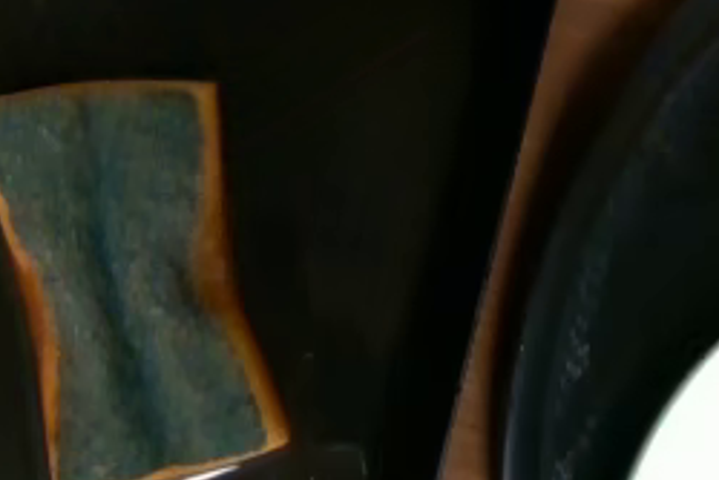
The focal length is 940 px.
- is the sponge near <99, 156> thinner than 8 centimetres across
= Yes
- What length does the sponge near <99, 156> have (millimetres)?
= 89
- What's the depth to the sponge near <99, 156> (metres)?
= 0.202
